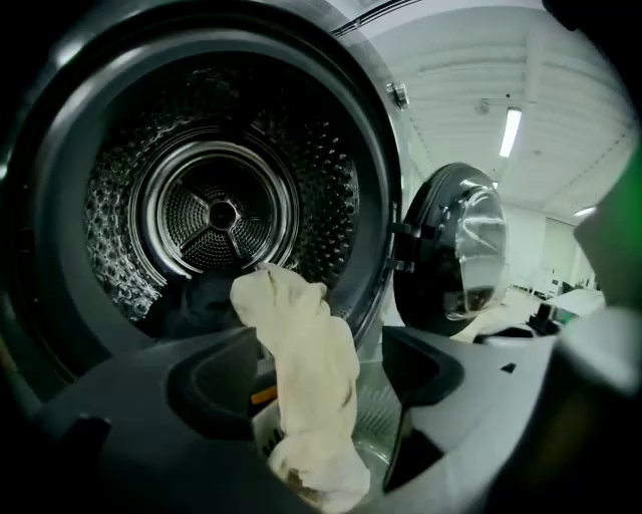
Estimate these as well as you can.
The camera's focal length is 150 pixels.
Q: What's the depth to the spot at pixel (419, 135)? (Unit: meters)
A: Roughly 2.155 meters.
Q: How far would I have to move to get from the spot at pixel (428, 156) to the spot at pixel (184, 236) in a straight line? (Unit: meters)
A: Looks like 4.456 meters.
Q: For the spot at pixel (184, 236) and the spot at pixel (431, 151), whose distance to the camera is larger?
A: That would be the spot at pixel (431, 151).
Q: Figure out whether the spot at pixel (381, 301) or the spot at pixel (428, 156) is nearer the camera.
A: The spot at pixel (381, 301) sits closer.
